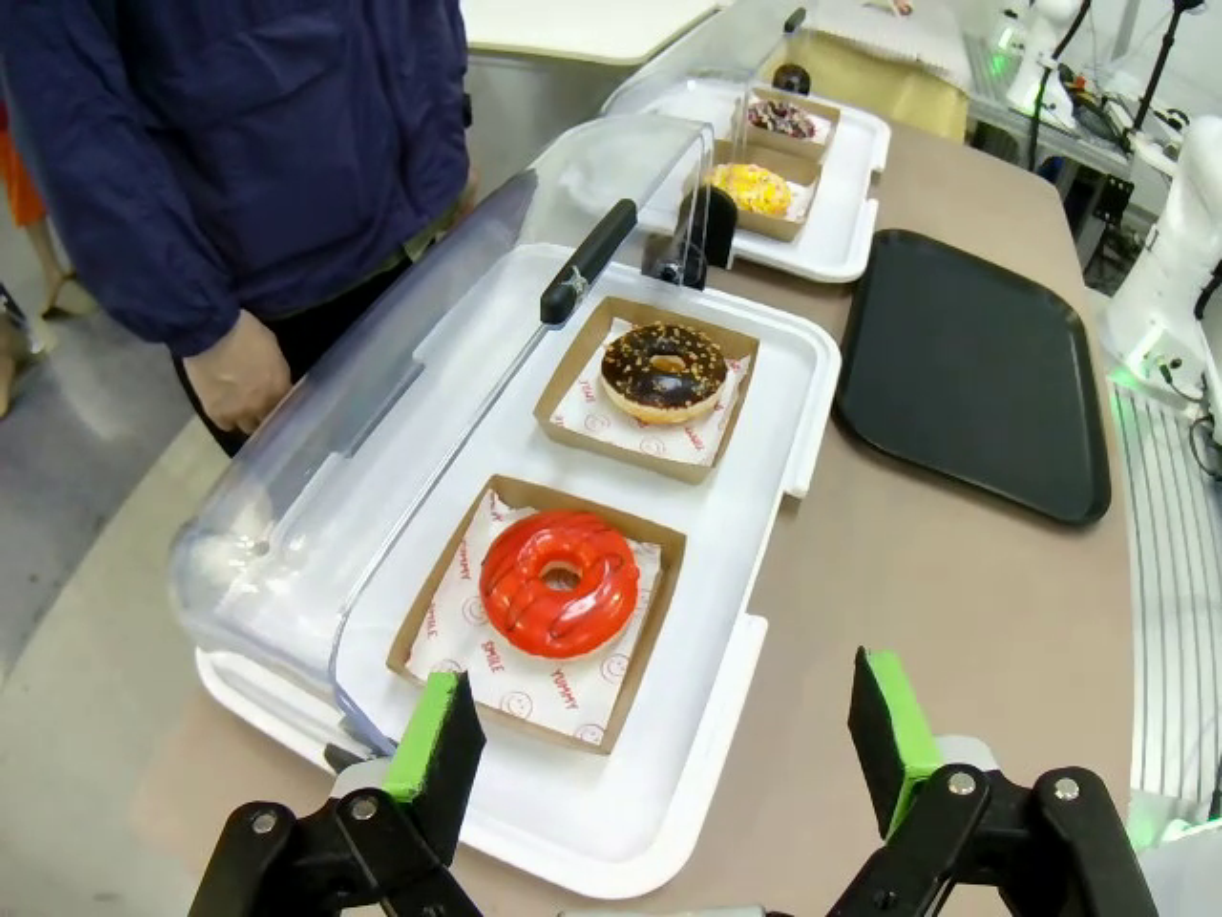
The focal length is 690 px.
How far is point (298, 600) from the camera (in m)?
0.23
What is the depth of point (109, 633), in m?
1.21
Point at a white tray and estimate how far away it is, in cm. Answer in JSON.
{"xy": [600, 826], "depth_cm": 33.1}
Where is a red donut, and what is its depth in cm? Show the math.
Position in the image: (548, 621)
Edges: (505, 638), (613, 530)
Size in pixels = √((613 - 505)² + (638 - 530)²) = 153 px
Physical size ≈ 8.8 cm
Depth = focal length × physical size / size in pixels = 690 × 8.8 / 153 = 39.7 cm
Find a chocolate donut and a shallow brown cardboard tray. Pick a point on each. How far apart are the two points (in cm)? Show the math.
Chocolate donut: pixel (663, 371), depth ≈ 49.0 cm
Shallow brown cardboard tray: pixel (736, 344), depth ≈ 53.4 cm
Offset in the image plane ≈ 6.7 cm
Depth offset = 53.4 - 49.0 = 4.4 cm
Total distance = √(offset in the image plane² + depth offset²) = √(6.7² + 4.4²) = 8.0 cm
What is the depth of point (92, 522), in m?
1.37
